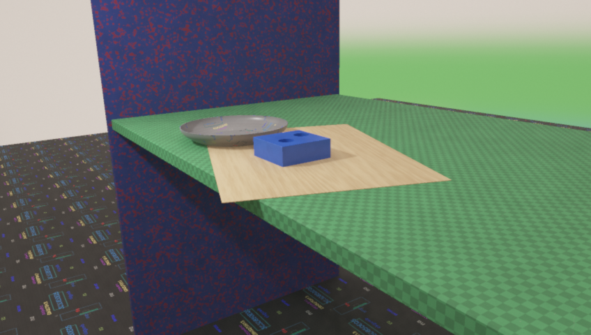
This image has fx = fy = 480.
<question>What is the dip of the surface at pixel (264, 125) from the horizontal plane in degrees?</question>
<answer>33</answer>
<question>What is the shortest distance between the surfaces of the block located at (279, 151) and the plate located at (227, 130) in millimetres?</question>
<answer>44</answer>
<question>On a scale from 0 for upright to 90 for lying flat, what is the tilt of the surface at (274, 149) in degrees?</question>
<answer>0</answer>
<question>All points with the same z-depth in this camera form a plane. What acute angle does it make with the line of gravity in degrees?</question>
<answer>16</answer>
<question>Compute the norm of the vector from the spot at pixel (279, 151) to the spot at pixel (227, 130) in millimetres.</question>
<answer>346</answer>
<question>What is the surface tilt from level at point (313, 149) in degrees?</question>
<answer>90</answer>
